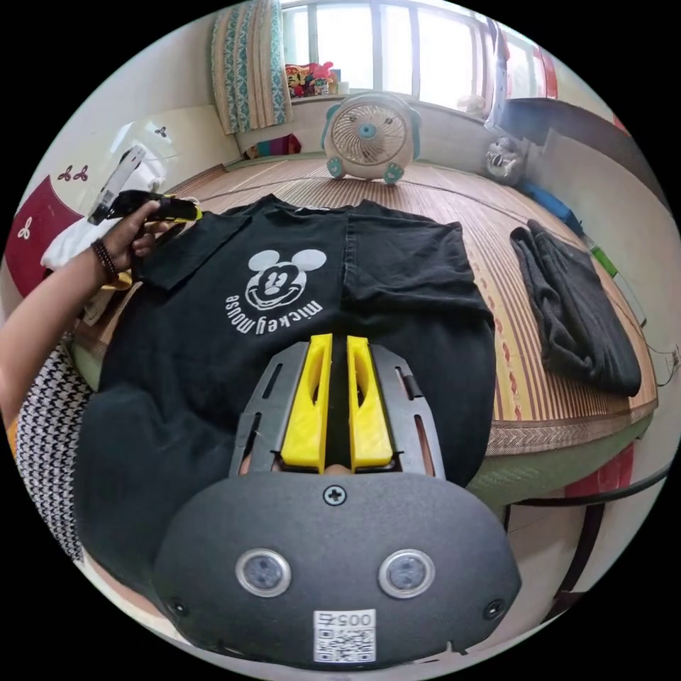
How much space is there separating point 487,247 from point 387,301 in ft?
1.083

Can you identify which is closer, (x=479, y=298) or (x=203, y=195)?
(x=479, y=298)

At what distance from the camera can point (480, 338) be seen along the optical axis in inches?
8.45

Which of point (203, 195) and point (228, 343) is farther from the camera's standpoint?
point (203, 195)

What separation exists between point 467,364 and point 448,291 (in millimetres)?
103

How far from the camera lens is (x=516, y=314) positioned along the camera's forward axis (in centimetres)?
24.7

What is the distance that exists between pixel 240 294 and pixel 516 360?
1.393ft

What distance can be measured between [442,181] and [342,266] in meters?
0.921

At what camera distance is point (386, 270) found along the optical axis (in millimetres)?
286

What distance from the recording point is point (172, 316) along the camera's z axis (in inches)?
10.25

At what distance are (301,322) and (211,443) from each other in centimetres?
18.5

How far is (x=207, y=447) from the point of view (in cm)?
17.3

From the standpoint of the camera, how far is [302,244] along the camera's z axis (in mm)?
347

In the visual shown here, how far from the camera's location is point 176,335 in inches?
9.68

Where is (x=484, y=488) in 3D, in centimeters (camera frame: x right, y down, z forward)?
(16.9, 17.4, 16.3)

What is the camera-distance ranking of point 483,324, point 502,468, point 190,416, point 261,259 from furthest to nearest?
point 261,259 > point 483,324 > point 190,416 > point 502,468

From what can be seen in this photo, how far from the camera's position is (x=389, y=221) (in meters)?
0.362

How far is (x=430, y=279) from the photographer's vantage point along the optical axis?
25.7 centimetres

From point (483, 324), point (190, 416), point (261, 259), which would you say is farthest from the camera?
point (261, 259)

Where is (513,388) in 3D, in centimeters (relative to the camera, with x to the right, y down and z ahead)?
(21.5, 5.6, 19.2)

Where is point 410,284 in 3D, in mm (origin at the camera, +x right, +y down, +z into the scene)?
(91, -81, 255)

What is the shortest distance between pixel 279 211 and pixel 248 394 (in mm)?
423

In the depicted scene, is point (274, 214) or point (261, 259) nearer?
point (261, 259)
